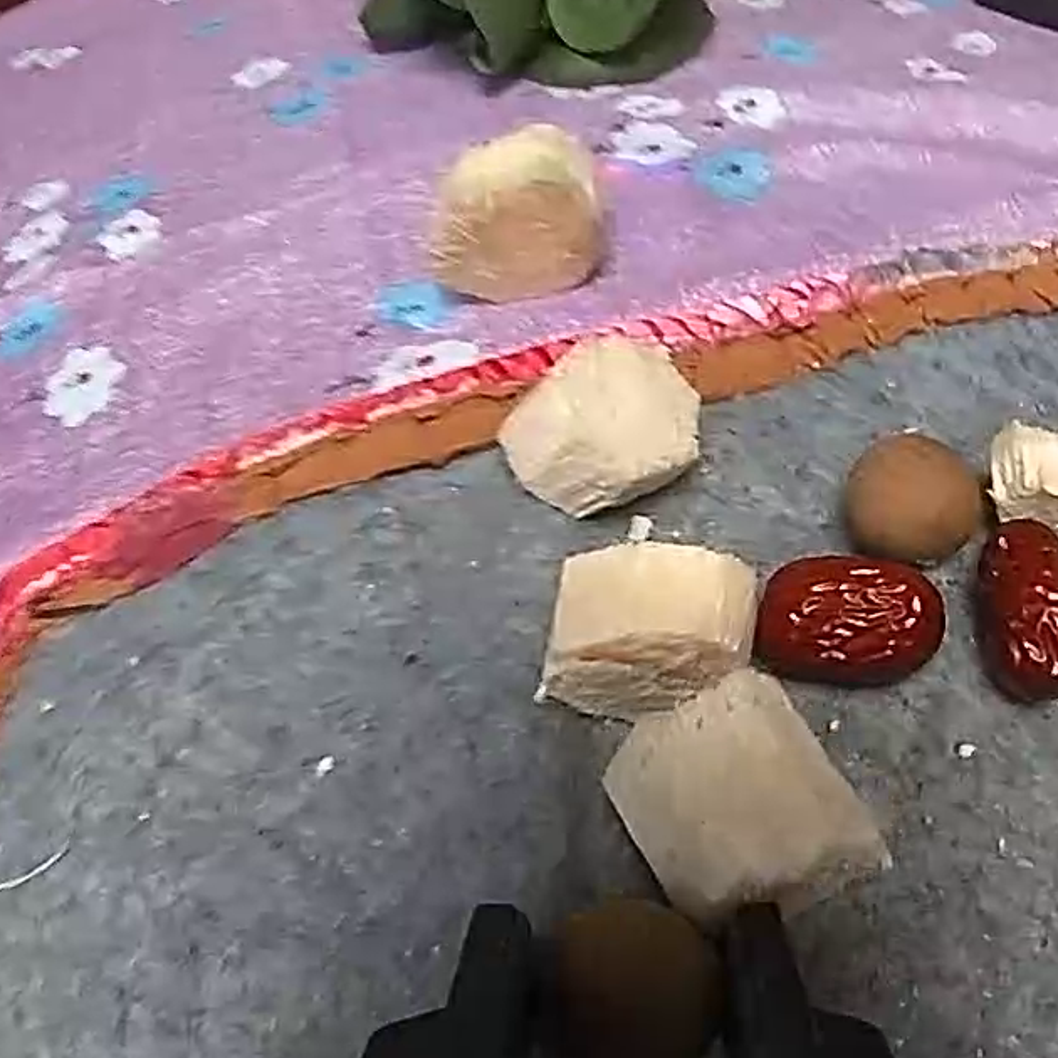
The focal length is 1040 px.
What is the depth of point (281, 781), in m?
0.152
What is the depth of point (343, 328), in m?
0.224
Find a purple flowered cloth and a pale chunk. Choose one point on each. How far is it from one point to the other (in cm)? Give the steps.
Purple flowered cloth: pixel (136, 237), depth: about 26.1 cm
Pale chunk: pixel (734, 806), depth: about 12.3 cm
Offset across the image: about 21.0 cm
Depth offset = 26.1 - 12.3 = 13.8 cm
Straight-line distance = sqrt(offset across the image^2 + depth offset^2) = sqrt(21.0^2 + 13.8^2) = 25.1 cm
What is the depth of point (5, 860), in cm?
14.4
